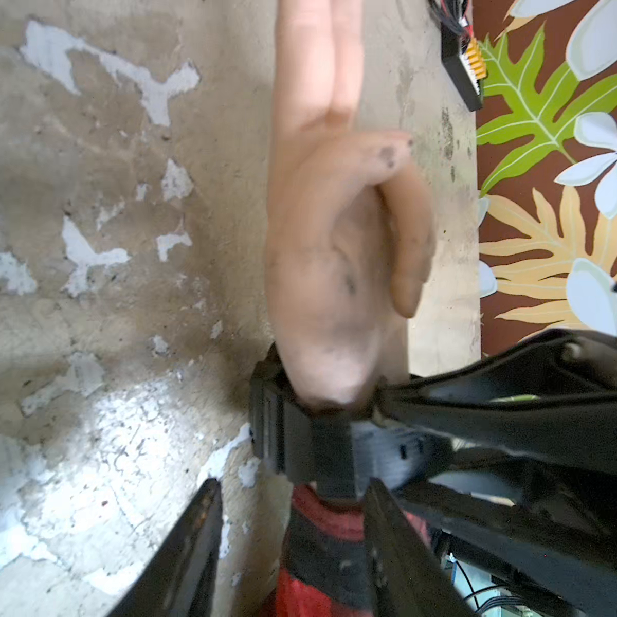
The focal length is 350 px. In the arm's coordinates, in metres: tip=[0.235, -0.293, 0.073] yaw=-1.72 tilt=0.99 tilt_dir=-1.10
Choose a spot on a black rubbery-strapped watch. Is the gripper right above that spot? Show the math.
Black rubbery-strapped watch: pixel (336, 451)
Going straight down, the gripper lands at: (168, 445)
Gap right in the picture ≈ 0.016 m
Gap up in the picture ≈ 0.008 m
Picture right, in the arm's axes = (cos(yaw), sin(yaw)) = (cos(-1.72), sin(-1.72)) = (-0.149, -0.989)
Picture up, in the arm's axes = (-sin(yaw), cos(yaw)) = (0.989, -0.149)
Move = gap right * picture right + gap up * picture up = 0.016 * (-0.149, -0.989) + 0.008 * (0.989, -0.149) = (0.006, -0.017) m
New position = tip + move = (0.235, -0.293) + (0.006, -0.017) = (0.241, -0.310) m
Distance to move = sqrt(0.006^2 + (-0.017)^2) = 0.018 m
Lined up (within 0.02 m)? 0.018 < 0.02, so yes
